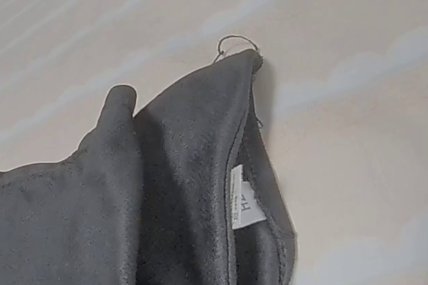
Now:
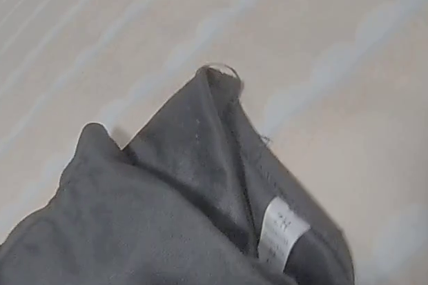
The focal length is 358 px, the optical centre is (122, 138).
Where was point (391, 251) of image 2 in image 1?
[334, 272]
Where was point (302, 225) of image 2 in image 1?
[258, 215]
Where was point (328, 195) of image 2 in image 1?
[296, 196]
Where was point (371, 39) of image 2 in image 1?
[401, 58]
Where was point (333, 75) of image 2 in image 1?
[349, 82]
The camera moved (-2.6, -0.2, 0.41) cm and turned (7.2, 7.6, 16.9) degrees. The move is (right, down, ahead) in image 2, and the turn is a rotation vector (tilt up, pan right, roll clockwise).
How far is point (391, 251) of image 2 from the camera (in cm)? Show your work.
In image 1: (334, 272)
Lens distortion: too large to triangulate
Depth by eye ≈ 10.5 cm
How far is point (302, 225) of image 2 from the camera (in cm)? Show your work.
In image 1: (258, 215)
Lens distortion: too large to triangulate
Depth by eye ≈ 12.3 cm
